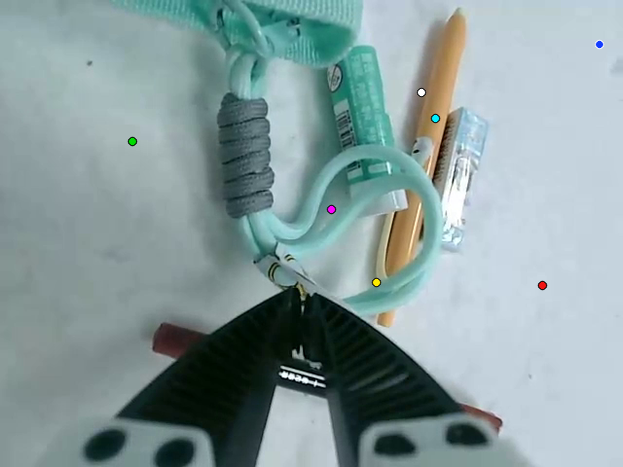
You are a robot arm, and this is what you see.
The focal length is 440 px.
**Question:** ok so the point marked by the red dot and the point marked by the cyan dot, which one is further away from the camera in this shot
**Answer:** The point marked by the red dot

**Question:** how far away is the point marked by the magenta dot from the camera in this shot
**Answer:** 0.160 m

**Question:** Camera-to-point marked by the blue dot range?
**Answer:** 0.259 m

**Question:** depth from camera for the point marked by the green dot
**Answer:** 0.133 m

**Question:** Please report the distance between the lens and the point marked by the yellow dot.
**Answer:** 0.167 m

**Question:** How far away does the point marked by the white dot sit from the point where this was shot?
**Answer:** 0.190 m

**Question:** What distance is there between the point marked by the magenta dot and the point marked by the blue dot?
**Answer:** 0.216 m

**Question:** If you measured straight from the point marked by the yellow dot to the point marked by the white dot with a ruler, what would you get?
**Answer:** 0.085 m

